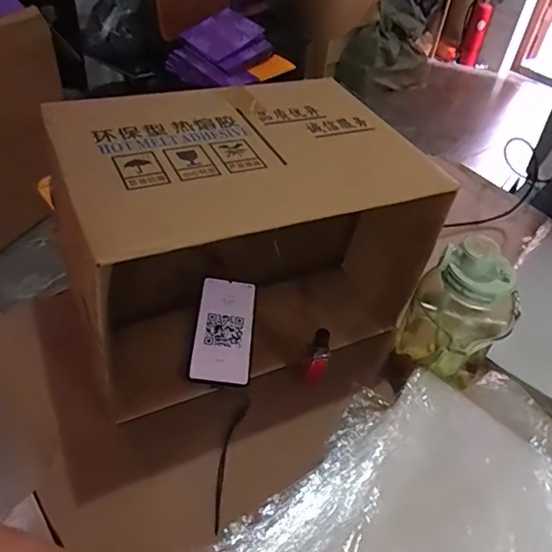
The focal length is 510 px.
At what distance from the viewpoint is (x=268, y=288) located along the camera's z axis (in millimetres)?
724

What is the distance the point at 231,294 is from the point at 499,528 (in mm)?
396

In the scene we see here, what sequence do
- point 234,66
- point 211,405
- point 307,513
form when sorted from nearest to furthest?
point 307,513 → point 211,405 → point 234,66

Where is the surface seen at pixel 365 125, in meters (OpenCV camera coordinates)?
(0.111, -0.186, 0.627)

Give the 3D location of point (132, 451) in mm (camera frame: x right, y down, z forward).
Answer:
(-155, 190, 549)

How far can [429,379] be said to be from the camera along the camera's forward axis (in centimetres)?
56.5

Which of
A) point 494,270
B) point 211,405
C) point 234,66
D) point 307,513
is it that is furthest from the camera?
point 234,66

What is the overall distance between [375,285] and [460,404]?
0.24 metres

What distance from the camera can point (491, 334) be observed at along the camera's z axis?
22.09 inches

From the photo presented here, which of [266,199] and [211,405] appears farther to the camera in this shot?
[211,405]

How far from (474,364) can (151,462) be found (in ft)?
1.30

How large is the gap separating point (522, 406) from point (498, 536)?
0.19 metres

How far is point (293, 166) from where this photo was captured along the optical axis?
0.54 m

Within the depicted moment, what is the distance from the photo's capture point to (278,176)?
20.69 inches

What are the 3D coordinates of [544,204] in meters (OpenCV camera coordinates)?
(0.636, -0.170, 1.199)

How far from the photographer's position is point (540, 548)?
1.528ft

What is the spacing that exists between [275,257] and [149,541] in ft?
1.21

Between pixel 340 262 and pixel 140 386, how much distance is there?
1.079 ft

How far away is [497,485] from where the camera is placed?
50.1 centimetres

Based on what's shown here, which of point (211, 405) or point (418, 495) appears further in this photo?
point (211, 405)

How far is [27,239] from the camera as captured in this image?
1.93m

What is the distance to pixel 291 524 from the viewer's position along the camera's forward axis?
46.9 centimetres
